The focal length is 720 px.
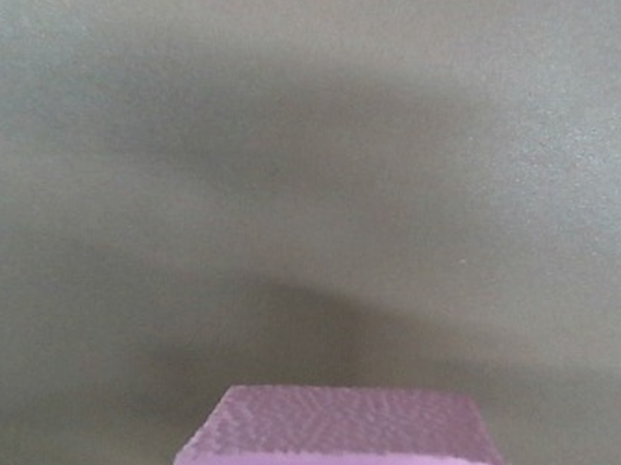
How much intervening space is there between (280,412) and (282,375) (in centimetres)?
10.5

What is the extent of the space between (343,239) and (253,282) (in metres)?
0.036

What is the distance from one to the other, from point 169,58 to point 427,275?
11.5 centimetres

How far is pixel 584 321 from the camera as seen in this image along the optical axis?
234 mm

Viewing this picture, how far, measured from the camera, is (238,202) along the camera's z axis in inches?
9.96

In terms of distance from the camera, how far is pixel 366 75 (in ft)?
0.783

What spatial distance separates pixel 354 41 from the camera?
9.37 inches

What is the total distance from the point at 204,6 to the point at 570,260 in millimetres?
150

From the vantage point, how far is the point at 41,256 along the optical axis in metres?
0.270

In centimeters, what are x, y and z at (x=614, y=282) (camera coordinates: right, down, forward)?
(10.2, 1.7, 23.0)

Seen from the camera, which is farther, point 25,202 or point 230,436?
point 25,202

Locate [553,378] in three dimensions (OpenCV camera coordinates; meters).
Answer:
(0.083, 0.050, 0.238)

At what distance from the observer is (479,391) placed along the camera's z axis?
0.801 ft

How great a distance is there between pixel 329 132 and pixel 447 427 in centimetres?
12.5

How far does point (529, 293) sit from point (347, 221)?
0.066 metres

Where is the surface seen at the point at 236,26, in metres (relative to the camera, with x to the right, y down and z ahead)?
(-0.024, -0.069, 0.245)

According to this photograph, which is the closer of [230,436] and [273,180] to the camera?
[230,436]

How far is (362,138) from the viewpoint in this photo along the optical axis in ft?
0.793

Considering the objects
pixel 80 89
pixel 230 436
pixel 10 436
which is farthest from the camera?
pixel 10 436

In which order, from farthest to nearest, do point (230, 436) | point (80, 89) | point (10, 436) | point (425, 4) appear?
1. point (10, 436)
2. point (80, 89)
3. point (425, 4)
4. point (230, 436)

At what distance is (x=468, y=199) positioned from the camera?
0.237 m

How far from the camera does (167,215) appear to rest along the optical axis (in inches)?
10.18
